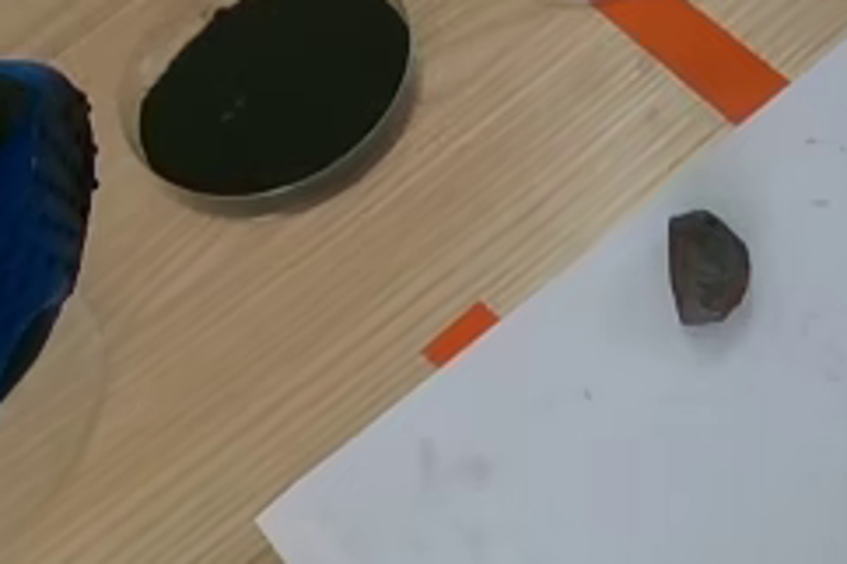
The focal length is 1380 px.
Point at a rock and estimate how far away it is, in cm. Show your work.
Location: (708, 264)
Edge pixels: (710, 215), (710, 324)
Size in pixels = 324 − 215 = 109 px
Real size ≈ 2.6 cm
Distance from the camera = focal length × real size / size in pixels = 1380 × 2.6 / 109 = 32.9 cm
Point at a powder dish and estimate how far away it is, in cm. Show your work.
Location: (271, 85)
Edge pixels: (124, 116), (412, 55)
Size in pixels = √((412 − 124)² + (116 − 55)²) = 294 px
Real size ≈ 9.1 cm
Distance from the camera = focal length × real size / size in pixels = 1380 × 9.1 / 294 = 42.7 cm
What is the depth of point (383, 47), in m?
0.407
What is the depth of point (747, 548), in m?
0.309
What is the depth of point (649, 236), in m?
0.358
